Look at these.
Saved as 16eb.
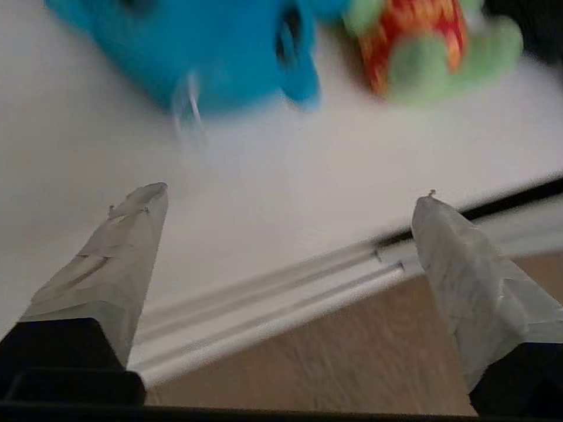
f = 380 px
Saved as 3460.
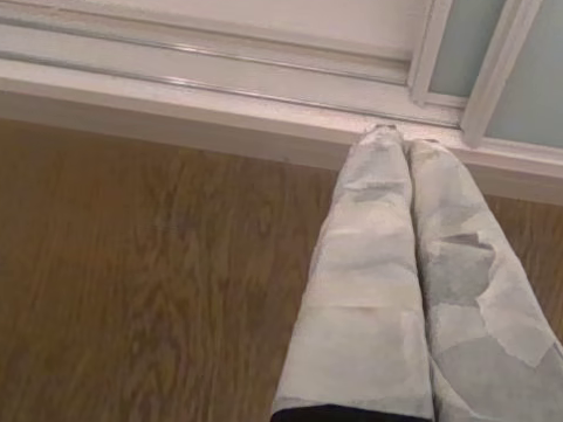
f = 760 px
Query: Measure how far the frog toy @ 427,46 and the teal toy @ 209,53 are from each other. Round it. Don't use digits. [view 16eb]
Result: Six inches
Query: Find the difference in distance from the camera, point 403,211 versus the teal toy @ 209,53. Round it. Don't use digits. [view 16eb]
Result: Four inches
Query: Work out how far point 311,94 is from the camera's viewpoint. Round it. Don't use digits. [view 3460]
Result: Twenty-eight inches
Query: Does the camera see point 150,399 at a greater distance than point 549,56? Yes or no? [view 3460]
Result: Yes
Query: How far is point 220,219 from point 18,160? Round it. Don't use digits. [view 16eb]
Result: Four inches
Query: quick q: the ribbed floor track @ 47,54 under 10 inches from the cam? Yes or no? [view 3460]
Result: No
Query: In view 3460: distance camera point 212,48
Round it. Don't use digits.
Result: Twenty-nine inches
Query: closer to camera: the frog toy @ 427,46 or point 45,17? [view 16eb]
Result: Point 45,17
